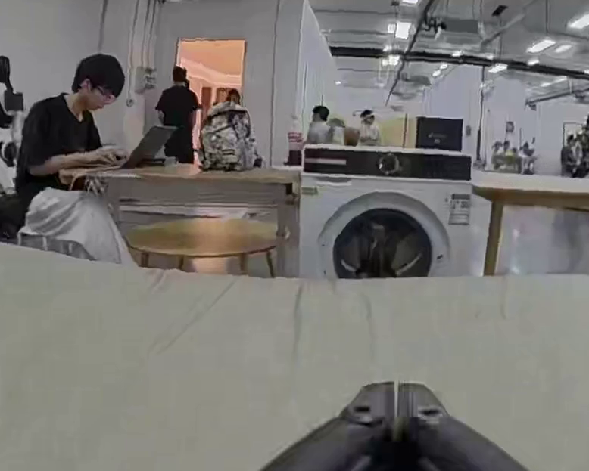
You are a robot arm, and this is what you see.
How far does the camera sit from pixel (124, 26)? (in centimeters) 562.6
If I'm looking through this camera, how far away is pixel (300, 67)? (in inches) 254.0
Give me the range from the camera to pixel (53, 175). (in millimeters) 1703
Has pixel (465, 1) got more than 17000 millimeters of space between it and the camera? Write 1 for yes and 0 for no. 0
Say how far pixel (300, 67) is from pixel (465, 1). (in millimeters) 3959
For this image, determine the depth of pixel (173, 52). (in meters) 6.352
